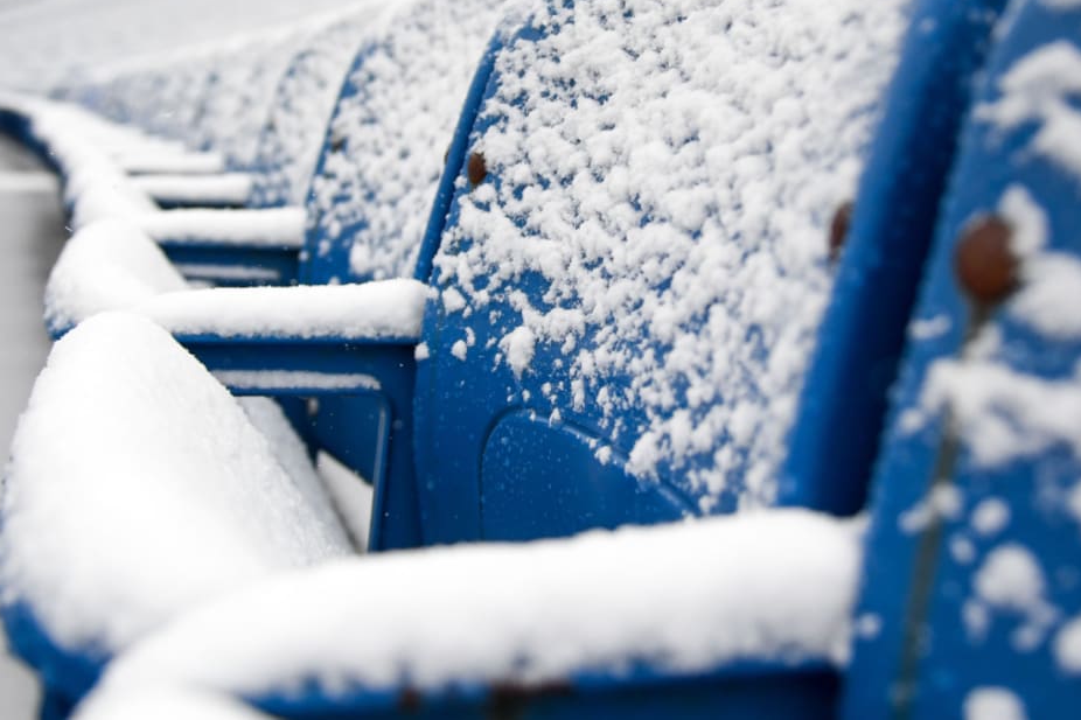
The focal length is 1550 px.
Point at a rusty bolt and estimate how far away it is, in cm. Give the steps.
Pixel: (985, 259)
Endpoints: (984, 214), (989, 302)
Size in pixels = √((989 - 984)² + (302 - 214)²) = 88 px
Physical size ≈ 2.3 cm
Depth = focal length × physical size / size in pixels = 1550 × 2.3 / 88 = 40.5 cm
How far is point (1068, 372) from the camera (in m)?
0.385
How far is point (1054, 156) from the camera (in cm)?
39.5
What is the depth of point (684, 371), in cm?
53.4
